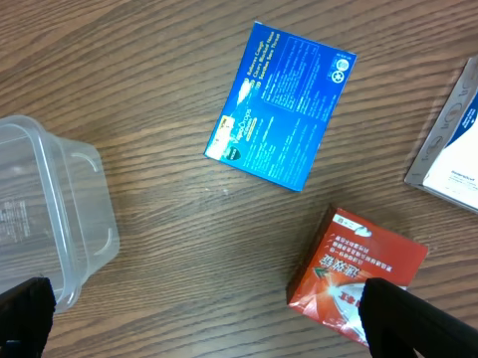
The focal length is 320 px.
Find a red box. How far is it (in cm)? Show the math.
Pixel: (362, 253)
Endpoints: (328, 326), (379, 228)
Size in pixels = √((379 − 328)² + (326 − 228)²) = 110 px
True size ≈ 8.4 cm
Depth = focal length × true size / size in pixels = 320 × 8.4 / 110 = 24.4 cm
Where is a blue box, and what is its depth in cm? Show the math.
Pixel: (292, 75)
Endpoints: (253, 174), (305, 40)
Size in pixels = √((305 − 253)² + (174 − 40)²) = 144 px
True size ≈ 11.0 cm
Depth = focal length × true size / size in pixels = 320 × 11.0 / 144 = 24.4 cm
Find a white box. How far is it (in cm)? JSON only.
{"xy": [467, 168], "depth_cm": 22.1}
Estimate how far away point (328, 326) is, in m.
0.258
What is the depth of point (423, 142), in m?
0.257
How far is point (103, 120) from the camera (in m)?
0.306
